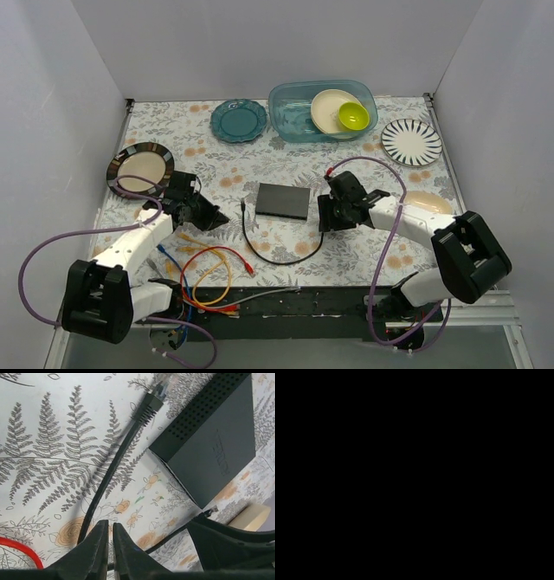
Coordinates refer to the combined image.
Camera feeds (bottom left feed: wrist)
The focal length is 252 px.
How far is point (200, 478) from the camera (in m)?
0.27
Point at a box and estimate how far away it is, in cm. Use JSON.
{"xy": [213, 436], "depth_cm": 23.1}
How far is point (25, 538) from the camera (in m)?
0.21
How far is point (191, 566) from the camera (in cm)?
65.4
